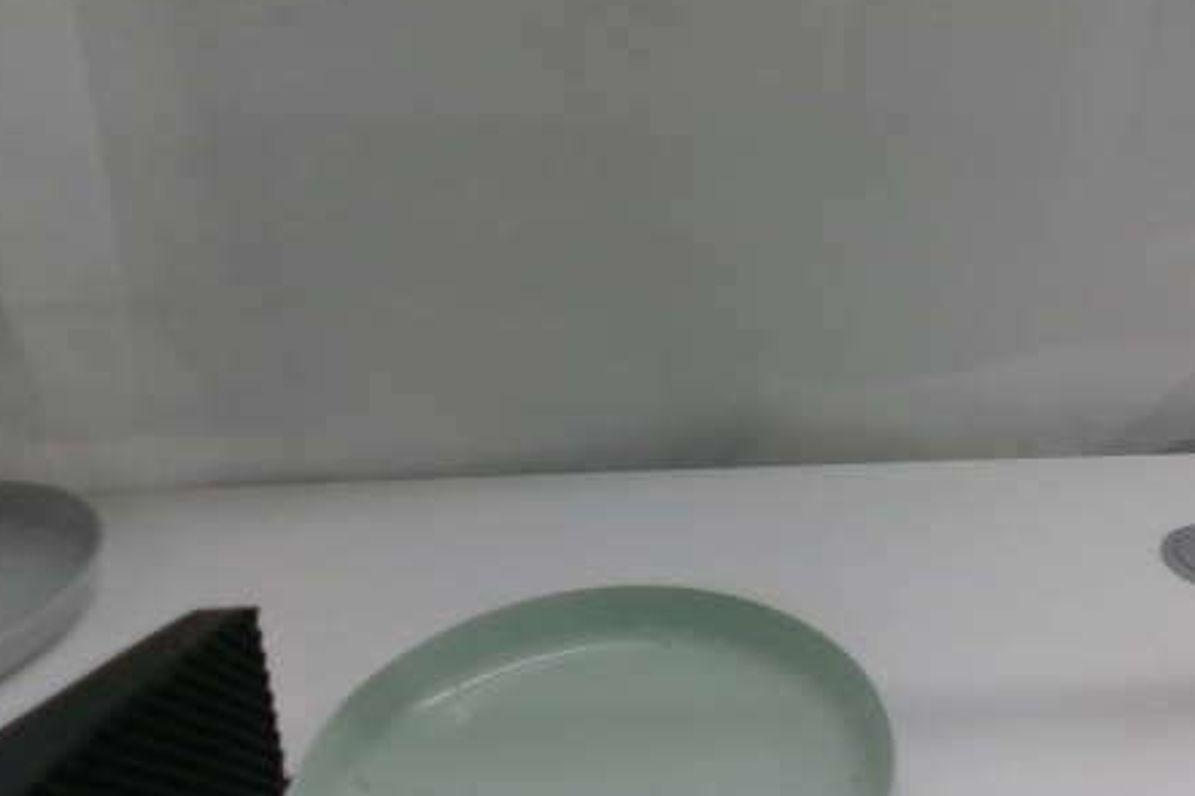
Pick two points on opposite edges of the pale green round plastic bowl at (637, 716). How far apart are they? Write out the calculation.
Actual span ≈ 18.4 cm
Edges: (333, 716), (886, 716)
Apparent span = 886 - 333 = 553 px
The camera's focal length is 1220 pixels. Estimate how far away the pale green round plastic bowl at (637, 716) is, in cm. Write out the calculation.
Depth = focal length × actual span / apparent span = 1220 × 18.4 / 553 = 40.6 cm
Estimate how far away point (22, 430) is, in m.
0.60
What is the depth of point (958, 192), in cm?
58.4
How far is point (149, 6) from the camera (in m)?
0.53
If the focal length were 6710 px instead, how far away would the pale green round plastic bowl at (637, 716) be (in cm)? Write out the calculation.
Depth = focal length × actual span / apparent span = 6710 × 18.4 / 553 = 223.3 cm
